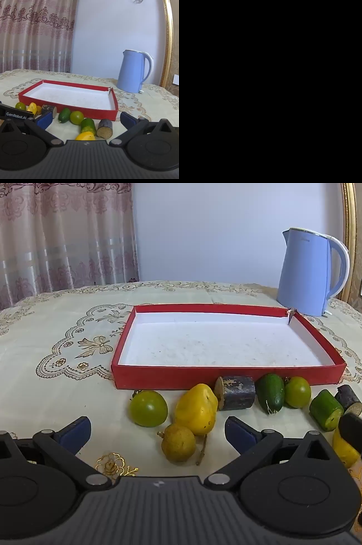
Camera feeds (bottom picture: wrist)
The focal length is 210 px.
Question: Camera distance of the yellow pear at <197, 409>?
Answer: The camera depth at the yellow pear at <197, 409> is 0.168 m.

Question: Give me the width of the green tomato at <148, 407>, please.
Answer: To fit around the green tomato at <148, 407>, the fingers should spread 0.037 m.

